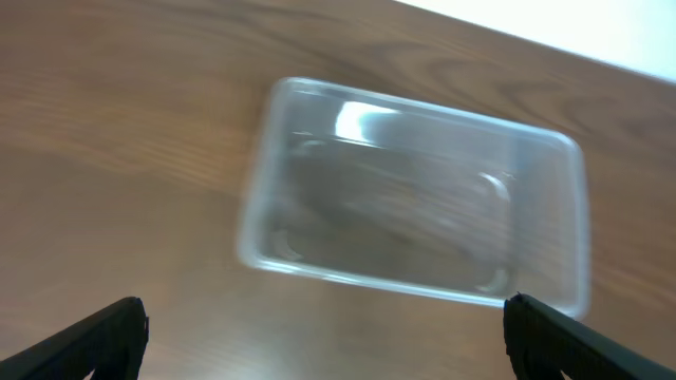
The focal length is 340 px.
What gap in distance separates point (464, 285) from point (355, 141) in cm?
21.7

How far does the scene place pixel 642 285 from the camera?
16.79 inches

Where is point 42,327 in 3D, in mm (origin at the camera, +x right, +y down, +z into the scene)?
(-296, 136, 337)

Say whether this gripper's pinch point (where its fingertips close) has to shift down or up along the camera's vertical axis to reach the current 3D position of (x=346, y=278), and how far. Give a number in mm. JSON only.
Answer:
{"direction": "down", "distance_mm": 65}

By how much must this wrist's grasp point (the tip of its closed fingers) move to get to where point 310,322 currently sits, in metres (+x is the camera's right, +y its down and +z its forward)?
(-0.032, 0.109, 0.274)

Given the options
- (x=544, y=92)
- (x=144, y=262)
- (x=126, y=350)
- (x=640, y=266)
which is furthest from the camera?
(x=544, y=92)

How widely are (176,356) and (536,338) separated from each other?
14.50 inches

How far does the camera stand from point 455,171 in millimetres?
440

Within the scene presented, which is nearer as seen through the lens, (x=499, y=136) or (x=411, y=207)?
(x=411, y=207)

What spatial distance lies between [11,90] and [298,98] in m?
0.337

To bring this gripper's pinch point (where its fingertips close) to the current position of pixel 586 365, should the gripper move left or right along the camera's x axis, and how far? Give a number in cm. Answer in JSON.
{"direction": "right", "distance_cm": 4.4}

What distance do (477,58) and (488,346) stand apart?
0.386 meters

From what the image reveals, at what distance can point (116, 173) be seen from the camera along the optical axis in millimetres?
389

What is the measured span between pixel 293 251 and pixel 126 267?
0.177 meters

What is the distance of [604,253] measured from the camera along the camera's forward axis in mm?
433

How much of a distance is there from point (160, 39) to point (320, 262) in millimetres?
355

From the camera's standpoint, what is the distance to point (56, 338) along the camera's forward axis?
0.219ft

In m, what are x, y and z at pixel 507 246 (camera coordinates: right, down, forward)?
(0.206, 0.069, 0.420)

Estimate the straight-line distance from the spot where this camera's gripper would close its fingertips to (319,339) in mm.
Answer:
299

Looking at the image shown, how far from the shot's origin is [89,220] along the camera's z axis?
14.60 inches

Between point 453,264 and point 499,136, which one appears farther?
point 499,136

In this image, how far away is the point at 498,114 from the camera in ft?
1.550

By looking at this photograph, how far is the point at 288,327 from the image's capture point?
0.365 m

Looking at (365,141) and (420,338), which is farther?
(365,141)

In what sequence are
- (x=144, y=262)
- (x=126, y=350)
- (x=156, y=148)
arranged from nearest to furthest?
(x=126, y=350)
(x=144, y=262)
(x=156, y=148)

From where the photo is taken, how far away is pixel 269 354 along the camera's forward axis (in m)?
0.356

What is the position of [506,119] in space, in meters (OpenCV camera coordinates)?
(0.229, -0.098, 0.471)
